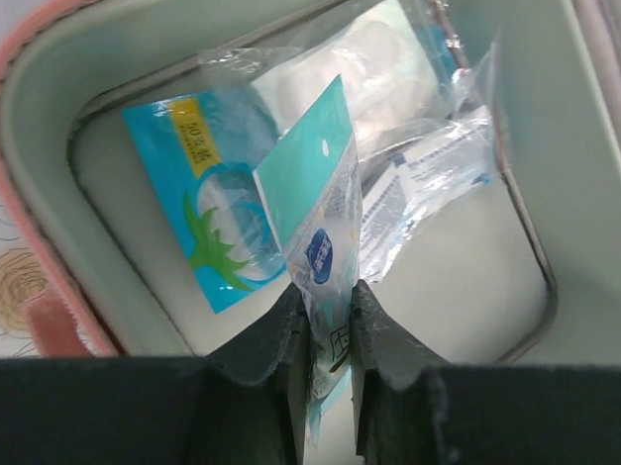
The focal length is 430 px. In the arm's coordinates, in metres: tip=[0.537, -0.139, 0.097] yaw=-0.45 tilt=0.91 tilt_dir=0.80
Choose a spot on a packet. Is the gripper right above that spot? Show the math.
Packet: at (325, 252)
Where the gripper would land: (277, 265)
Error right in the image ≈ -0.015 m (measured parallel to the ground, though from here the point appears right of the landing spot)
Error up in the image ≈ 0.014 m
Image right, in the arm's axes = (cos(yaw), sin(yaw)) = (cos(-0.45), sin(-0.45)) = (0.900, -0.435)
Image up, in the arm's axes = (-sin(yaw), cos(yaw)) = (0.435, 0.900)
Move = error right · image right + error up · image up = -0.015 · (0.900, -0.435) + 0.014 · (0.435, 0.900) = (-0.007, 0.019) m
Target = tip + move = (0.537, -0.139) + (-0.007, 0.019) = (0.530, -0.120) m
Distance to move = √((-0.007)² + 0.019²) = 0.02025 m
Lined up (within 0.02 m)? 0.02025 ≥ 0.02, so no
